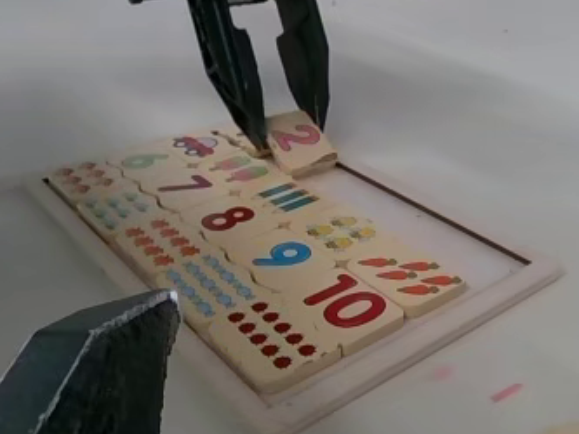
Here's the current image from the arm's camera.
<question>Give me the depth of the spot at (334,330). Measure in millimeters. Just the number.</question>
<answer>208</answer>
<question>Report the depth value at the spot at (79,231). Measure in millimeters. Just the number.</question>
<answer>278</answer>
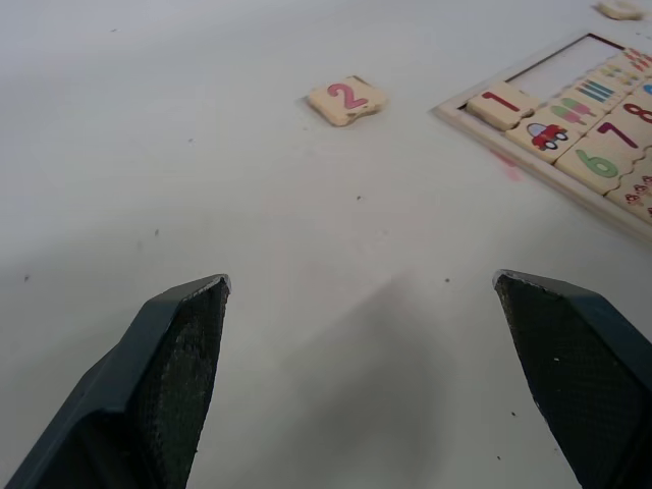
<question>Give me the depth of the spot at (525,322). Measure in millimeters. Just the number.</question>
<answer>89</answer>
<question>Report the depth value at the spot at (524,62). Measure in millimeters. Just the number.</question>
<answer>263</answer>
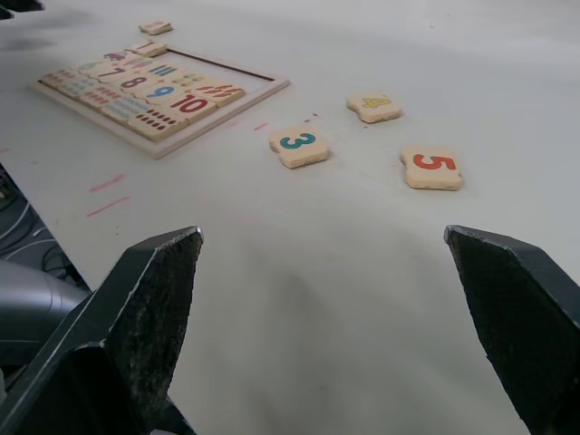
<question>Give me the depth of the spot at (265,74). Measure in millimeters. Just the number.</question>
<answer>292</answer>
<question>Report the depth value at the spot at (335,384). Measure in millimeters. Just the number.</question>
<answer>114</answer>
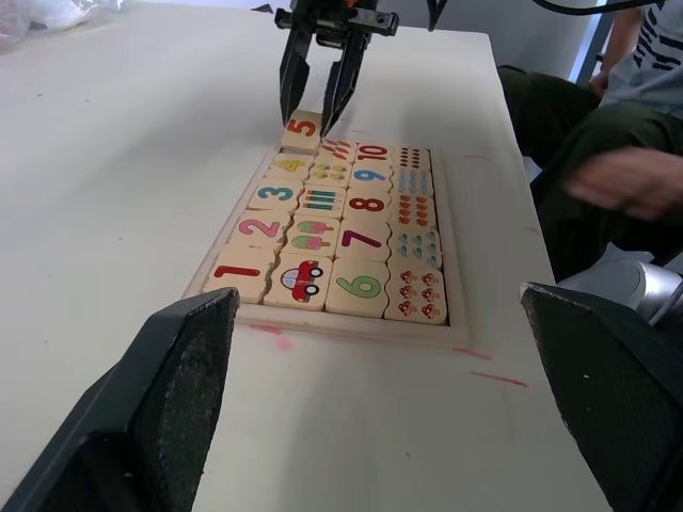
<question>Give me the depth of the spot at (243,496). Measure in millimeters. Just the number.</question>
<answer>131</answer>
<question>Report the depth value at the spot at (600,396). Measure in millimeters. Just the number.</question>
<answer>73</answer>
